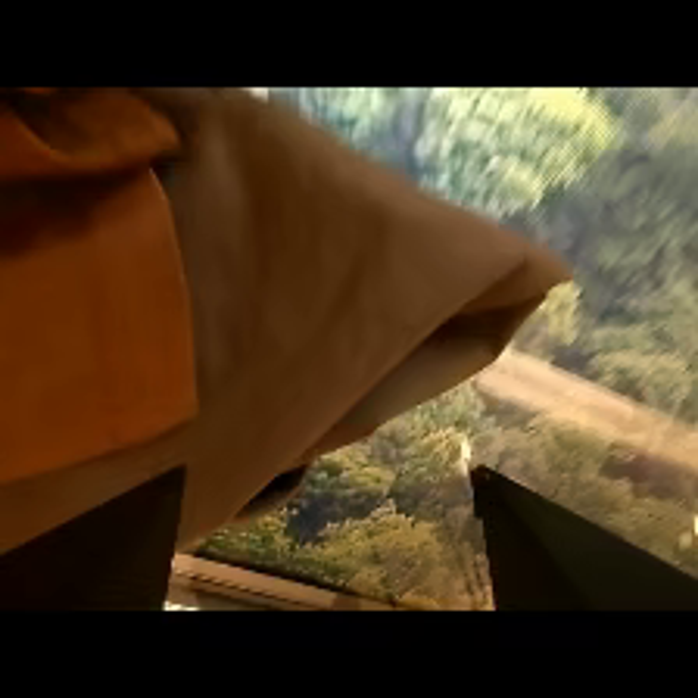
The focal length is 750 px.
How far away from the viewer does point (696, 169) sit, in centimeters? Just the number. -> 27.6
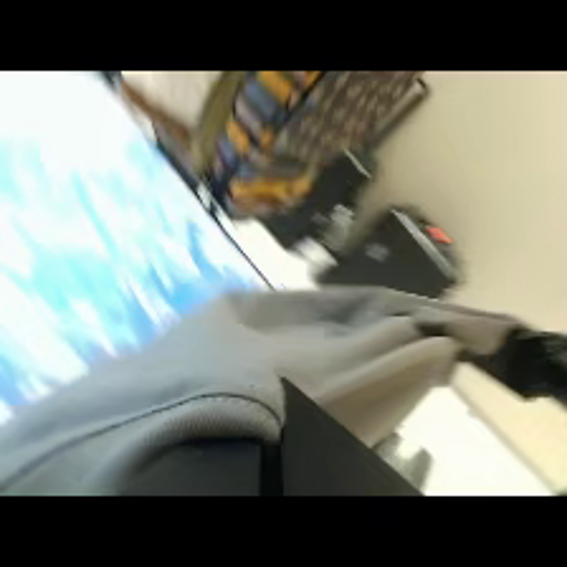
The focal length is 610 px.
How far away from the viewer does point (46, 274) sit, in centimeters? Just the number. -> 78.4
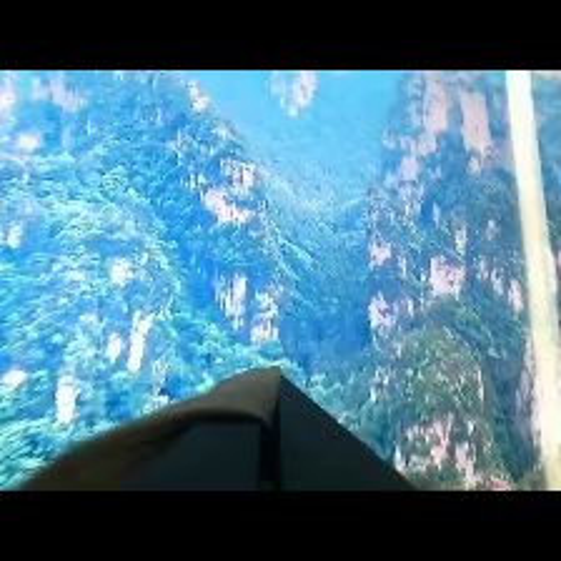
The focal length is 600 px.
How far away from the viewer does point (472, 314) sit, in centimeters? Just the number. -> 61.7
